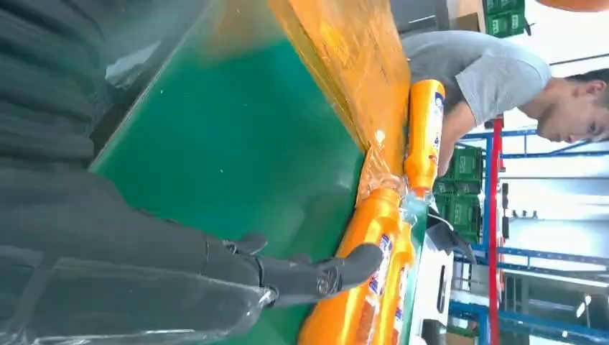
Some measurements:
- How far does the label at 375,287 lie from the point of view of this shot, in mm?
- From the lens, the label at 375,287 is about 396 mm away.
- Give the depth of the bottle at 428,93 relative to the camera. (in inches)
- From where the picture was taken, the bottle at 428,93 is about 27.5 in away.
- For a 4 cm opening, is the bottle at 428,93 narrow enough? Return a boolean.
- False
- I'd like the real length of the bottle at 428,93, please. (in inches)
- The span of the bottle at 428,93 along its longest direction is 10.7 in.
